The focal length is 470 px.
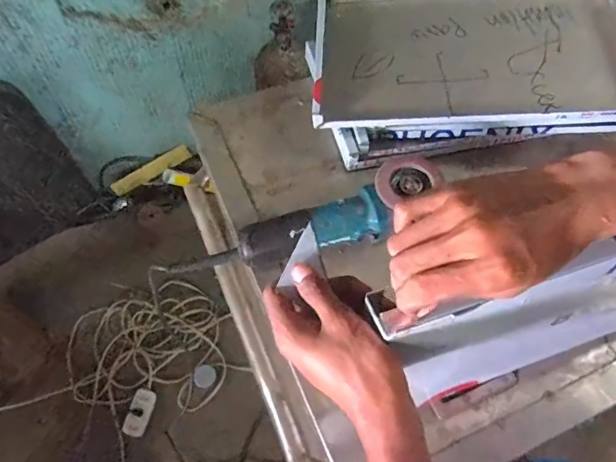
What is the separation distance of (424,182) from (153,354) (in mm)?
1040

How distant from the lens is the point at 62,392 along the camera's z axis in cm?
130.5

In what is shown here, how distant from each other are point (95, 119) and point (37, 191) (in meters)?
0.308

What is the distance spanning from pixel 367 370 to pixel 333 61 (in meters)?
0.591

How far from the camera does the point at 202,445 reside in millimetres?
1257

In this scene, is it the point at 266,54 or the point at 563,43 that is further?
the point at 266,54

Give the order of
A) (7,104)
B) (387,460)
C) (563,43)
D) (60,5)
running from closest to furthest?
(387,460) → (563,43) → (60,5) → (7,104)

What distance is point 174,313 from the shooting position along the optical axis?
143.2 cm

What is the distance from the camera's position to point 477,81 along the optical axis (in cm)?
73.7

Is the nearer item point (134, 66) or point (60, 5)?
point (60, 5)

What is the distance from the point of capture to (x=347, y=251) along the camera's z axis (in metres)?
0.689

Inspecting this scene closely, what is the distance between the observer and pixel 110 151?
1.467m

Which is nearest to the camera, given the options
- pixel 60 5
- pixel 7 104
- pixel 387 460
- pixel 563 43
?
pixel 387 460

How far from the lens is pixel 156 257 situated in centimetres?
171.2

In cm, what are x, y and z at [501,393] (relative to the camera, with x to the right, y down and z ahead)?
(23.7, 20.0, 57.5)

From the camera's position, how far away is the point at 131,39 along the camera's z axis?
1.193 m

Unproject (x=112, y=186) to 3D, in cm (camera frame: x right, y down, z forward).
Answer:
(-65.0, -14.9, 155.5)

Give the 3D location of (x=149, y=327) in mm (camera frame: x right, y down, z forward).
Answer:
(-472, 288, 1396)

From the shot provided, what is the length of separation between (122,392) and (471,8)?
125.5 cm

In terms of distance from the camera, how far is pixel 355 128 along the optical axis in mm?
740

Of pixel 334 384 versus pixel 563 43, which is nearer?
pixel 334 384

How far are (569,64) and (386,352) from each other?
0.636 meters

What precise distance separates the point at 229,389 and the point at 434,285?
1.191 m
